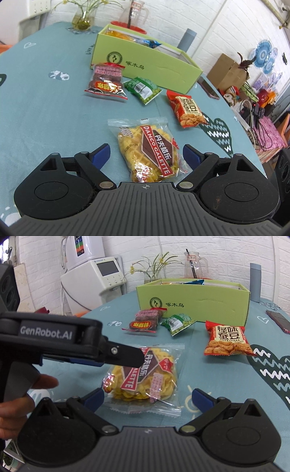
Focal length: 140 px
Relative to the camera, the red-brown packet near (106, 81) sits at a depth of 25 centimeters.
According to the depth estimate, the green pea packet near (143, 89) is 28 centimeters from the camera.
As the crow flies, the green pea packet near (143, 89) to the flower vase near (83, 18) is 51 centimeters.
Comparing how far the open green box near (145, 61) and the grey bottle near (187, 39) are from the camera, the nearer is the open green box.
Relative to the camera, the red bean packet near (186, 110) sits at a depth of 28 centimeters.
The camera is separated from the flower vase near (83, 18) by 45 centimeters.
